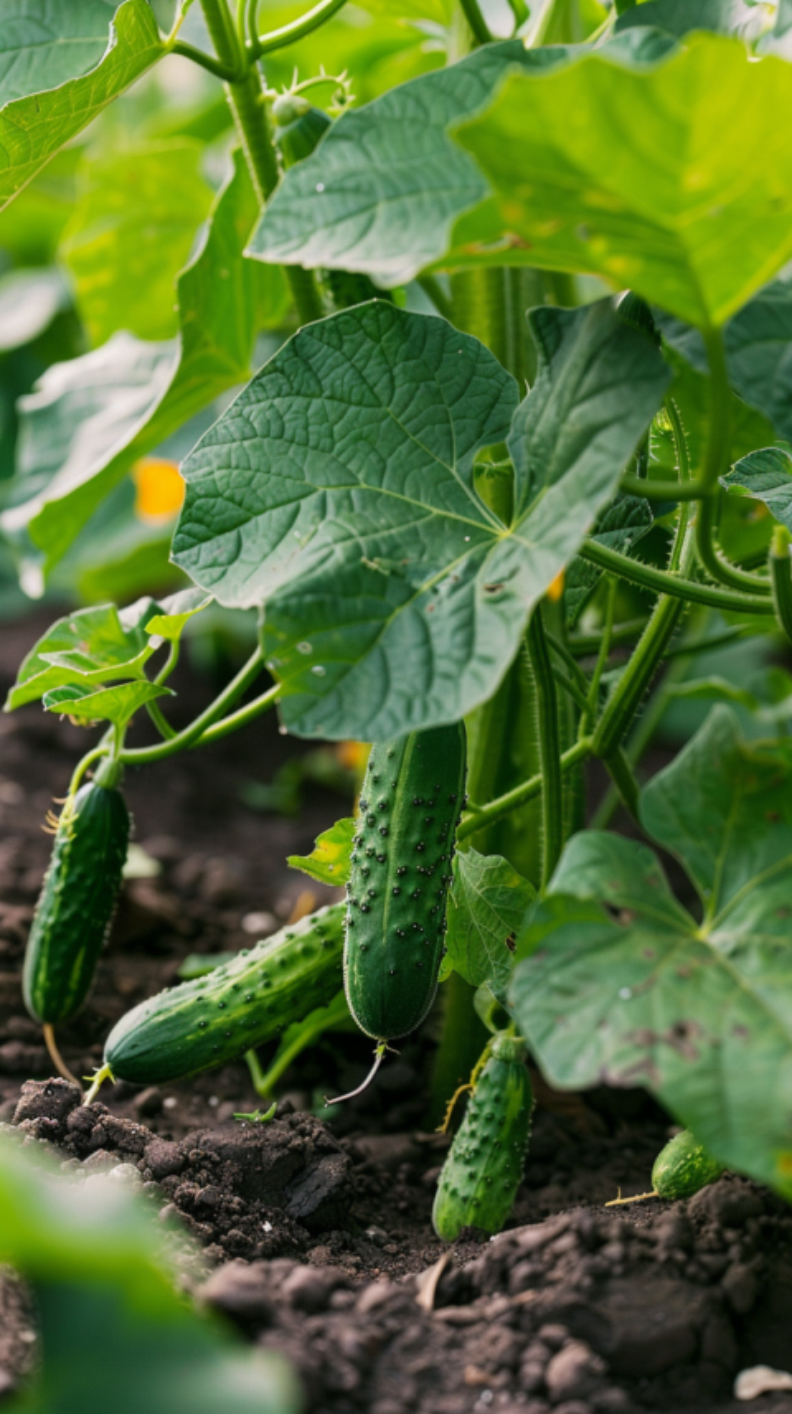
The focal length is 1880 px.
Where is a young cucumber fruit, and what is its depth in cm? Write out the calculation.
Position in the image: (403, 878)
Endpoints: (380, 1040), (423, 733)
Apparent span = √((423 − 380)² + (1040 − 733)²) = 310 px
Physical span ≈ 10.7 cm
Depth = focal length × physical span ÷ apparent span = 1880 × 10.7 ÷ 310 = 64.9 cm
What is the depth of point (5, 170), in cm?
68.8
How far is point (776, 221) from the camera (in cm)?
53.4
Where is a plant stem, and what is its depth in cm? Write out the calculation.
Position in the image: (546, 746)
Endpoints: (537, 604), (546, 885)
Apparent span = √((546 − 537)² + (885 − 604)²) = 281 px
Physical span ≈ 9.8 cm
Depth = focal length × physical span ÷ apparent span = 1880 × 9.8 ÷ 281 = 65.6 cm
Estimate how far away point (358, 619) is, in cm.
58.9
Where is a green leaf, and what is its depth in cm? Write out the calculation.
Position in the image: (406, 504)
Endpoints: (268, 622), (624, 325)
Apparent span = √((624 − 268)² + (622 − 325)²) = 464 px
Physical span ≈ 14.9 cm
Depth = focal length × physical span ÷ apparent span = 1880 × 14.9 ÷ 464 = 60.4 cm
